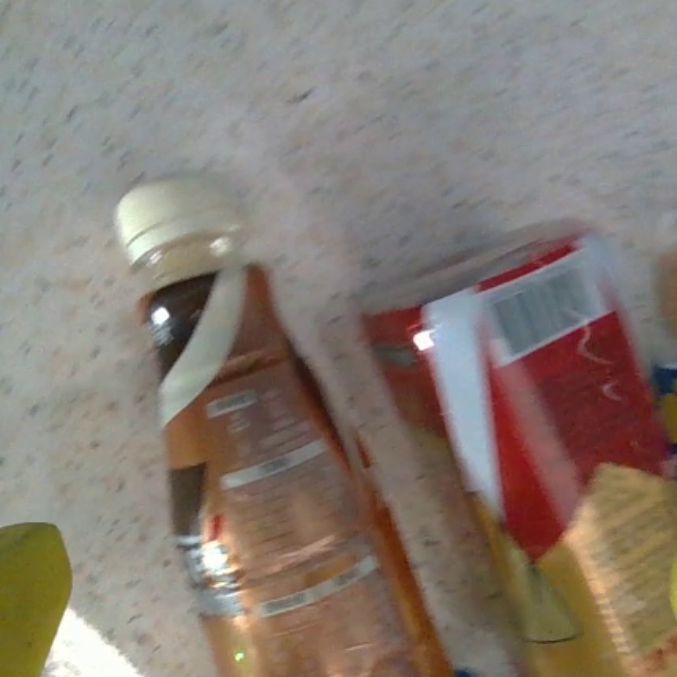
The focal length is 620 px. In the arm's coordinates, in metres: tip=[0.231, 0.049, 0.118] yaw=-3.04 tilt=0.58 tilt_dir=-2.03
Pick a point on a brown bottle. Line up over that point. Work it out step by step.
Brown bottle: at (313, 613)
Going straight down, the gripper lands at: (291, 477)
Error right in the image ≈ 0.003 m
Error up in the image ≈ -0.030 m
Image right, in the arm's axes = (cos(yaw), sin(yaw)) = (cos(-3.04), sin(-3.04)) = (-0.995, -0.101)
Image up, in the arm's axes = (-sin(yaw), cos(yaw)) = (0.101, -0.995)
Move = error right × image right + error up × image up = 0.003 × (-0.995, -0.101) + (-0.030) × (0.101, -0.995) = (-0.006, 0.030) m
New position = tip + move = (0.231, 0.049) + (-0.006, 0.030) = (0.225, 0.079) m
Distance to move = √((-0.006)² + 0.030²) = 0.031 m
Lined up before moving (within 0.02 m)? 0.031 ≥ 0.02, so no
